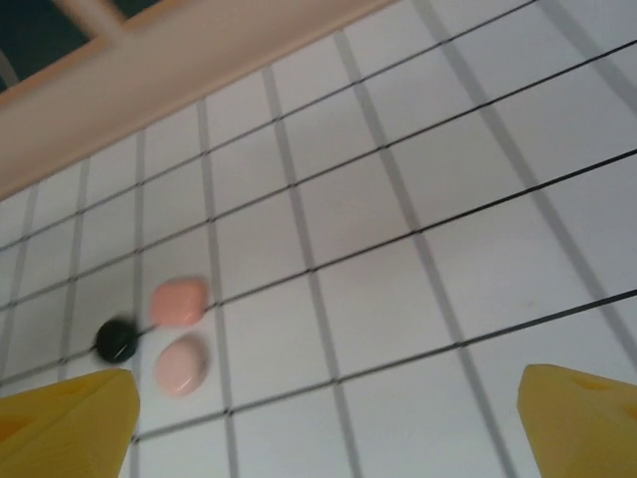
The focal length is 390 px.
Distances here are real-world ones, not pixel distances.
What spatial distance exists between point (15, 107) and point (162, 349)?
40.6cm

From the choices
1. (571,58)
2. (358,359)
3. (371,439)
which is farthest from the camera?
(571,58)

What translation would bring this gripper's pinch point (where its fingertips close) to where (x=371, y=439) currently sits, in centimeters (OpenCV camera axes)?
(3.7, 10.9, 19.3)

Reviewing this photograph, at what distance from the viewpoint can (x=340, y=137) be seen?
41.4 centimetres

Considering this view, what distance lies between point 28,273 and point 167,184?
0.23 meters

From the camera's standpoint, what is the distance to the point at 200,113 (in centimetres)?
51.8

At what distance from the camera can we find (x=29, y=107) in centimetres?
52.6

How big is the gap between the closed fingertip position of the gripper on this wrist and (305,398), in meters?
0.24

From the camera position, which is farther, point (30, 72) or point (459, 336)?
point (30, 72)

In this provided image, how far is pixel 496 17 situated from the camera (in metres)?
0.41

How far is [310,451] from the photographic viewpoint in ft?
0.98

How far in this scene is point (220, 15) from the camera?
0.47 m

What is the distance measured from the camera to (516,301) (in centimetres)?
28.9

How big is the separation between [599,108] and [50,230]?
0.65 meters

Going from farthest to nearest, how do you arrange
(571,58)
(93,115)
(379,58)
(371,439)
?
(93,115)
(379,58)
(571,58)
(371,439)

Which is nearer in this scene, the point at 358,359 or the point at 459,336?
the point at 459,336

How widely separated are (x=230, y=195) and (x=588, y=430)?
0.41 m

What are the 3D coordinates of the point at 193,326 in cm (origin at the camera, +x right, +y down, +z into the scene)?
(-12.2, 8.1, 38.3)

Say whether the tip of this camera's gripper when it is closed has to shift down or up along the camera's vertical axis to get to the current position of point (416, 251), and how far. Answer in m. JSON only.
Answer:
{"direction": "up", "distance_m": 0.027}

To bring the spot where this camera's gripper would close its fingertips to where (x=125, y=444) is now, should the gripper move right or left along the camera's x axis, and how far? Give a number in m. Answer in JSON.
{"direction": "left", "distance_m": 0.046}

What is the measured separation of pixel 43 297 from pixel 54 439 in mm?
512

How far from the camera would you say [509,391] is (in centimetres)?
26.7

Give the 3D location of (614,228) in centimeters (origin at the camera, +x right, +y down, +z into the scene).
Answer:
(21.7, -1.1, 28.4)

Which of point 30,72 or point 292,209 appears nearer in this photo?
point 292,209

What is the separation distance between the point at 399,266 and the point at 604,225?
0.15 meters

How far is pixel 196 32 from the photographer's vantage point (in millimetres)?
484

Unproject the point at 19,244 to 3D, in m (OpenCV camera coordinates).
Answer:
(-0.420, 0.002, 0.547)
